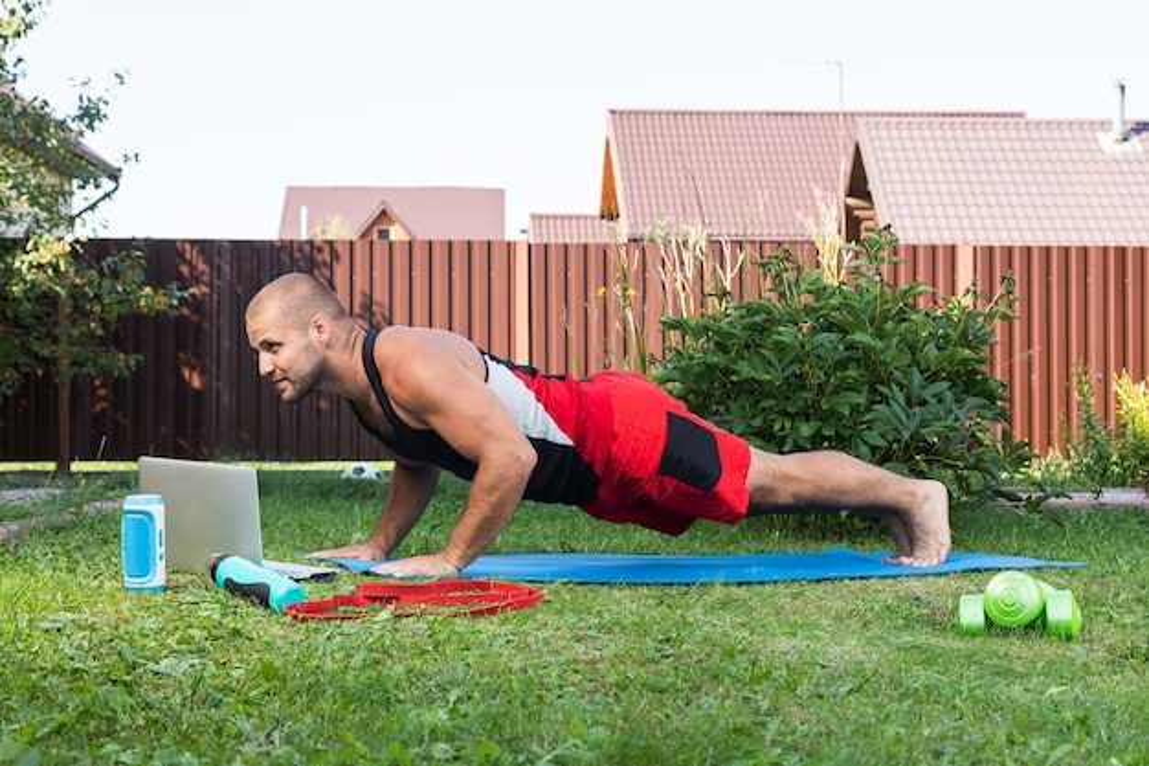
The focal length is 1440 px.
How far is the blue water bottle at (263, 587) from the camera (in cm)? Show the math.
Edge pixels: (209, 560), (303, 602)
Physical size ~ 24.5 cm
Size in the image = sqrt((303 - 209)**2 + (602 - 560)**2) = 103 px
Distance from the camera = focal length * physical size / size in the image = 1440 * 24.5 / 103 = 342.5 cm
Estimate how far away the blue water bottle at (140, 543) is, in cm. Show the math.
Edge pixels: (142, 493), (144, 592)
Physical size ~ 24.0 cm
Size in the image = sqrt((144 - 142)**2 + (592 - 493)**2) = 99 px
Distance from the camera = focal length * physical size / size in the image = 1440 * 24.0 / 99 = 349.1 cm
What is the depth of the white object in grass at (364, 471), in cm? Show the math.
Edge pixels: (342, 473), (381, 474)
Physical size ~ 22.5 cm
Size in the image = sqrt((381 - 342)**2 + (474 - 473)**2) = 39 px
Distance from the camera = focal length * physical size / size in the image = 1440 * 22.5 / 39 = 830.8 cm
